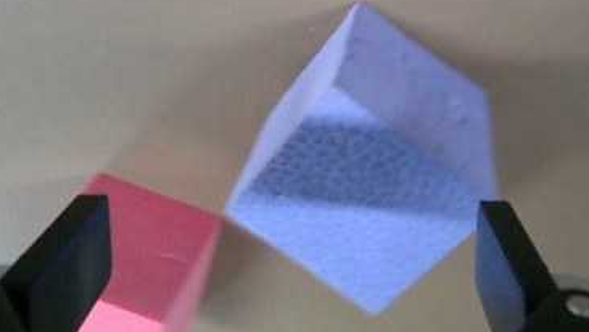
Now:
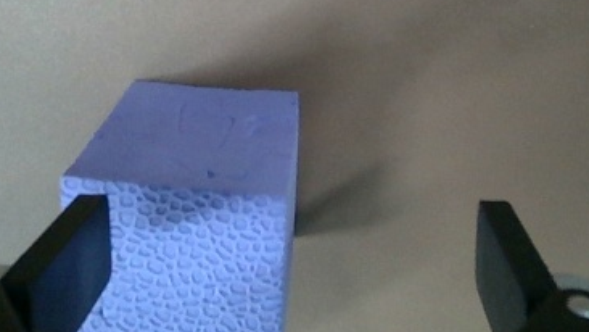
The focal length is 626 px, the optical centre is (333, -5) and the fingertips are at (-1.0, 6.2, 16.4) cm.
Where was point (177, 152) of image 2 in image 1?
[412, 107]
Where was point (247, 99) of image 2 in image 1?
[451, 76]
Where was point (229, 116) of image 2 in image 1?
[441, 90]
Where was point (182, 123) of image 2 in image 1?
[409, 76]
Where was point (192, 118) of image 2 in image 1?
[414, 75]
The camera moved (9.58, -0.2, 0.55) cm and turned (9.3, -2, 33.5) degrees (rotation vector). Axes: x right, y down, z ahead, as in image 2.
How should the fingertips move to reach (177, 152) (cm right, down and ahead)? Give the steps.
Match in image 1: (412, 107)
Lens distortion: small
With the camera's turn undone = (412, 107) rotated by (-9.3, 2, -33.5) degrees = (517, 139)
Parallax in x = 517 - 177 = 340 px
Pixels from centre = 517 - 333 = 184 px
Depth = (focal length * move right - pixels from centre * move ahead) / parallax = (626 * 9.58 - 184 * 0.55) / 340 = (5997.08 - 101.2) / 340 = 5895.88 / 340 = 17.3 cm
Right of the camera = (x - centre x) * depth / focal length = (177 - 333) * 17.3 / 626 = -4.3 cm
Down from the camera = (y - centre y) * depth / focal length = (152 - (-5)) * 17.3 / 626 = 4.3 cm
Offset = (right, down, depth) - fingertips = (-4.3, 4.3, 17.3) - (-1.0, 6.2, 16.4) = (-3.3, -1.9, 0.9) cm
If I closed now, would that point be between the fingertips? no
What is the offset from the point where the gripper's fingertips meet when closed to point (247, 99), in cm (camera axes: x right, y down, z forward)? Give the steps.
Match in image 1: (451, 76)
Lens distortion: small
With the camera's turn undone = (451, 76) rotated by (-9.3, 2, -33.5) degrees = (531, 89)
Parallax in x = 531 - 247 = 284 px
Pixels from centre = 531 - 333 = 198 px
Depth = (focal length * move right - pixels from centre * move ahead) / parallax = (626 * 9.58 - 198 * 0.55) / 284 = (5997.08 - 108.9) / 284 = 5888.18 / 284 = 20.7 cm
Right of the camera = (x - centre x) * depth / focal length = (247 - 333) * 20.7 / 626 = -2.8 cm
Down from the camera = (y - centre y) * depth / focal length = (99 - (-5)) * 20.7 / 626 = 3.4 cm
Offset = (right, down, depth) - fingertips = (-2.8, 3.4, 20.7) - (-1.0, 6.2, 16.4) = (-1.8, -2.8, 4.3) cm
If I closed now, would that point be between the fingertips? no
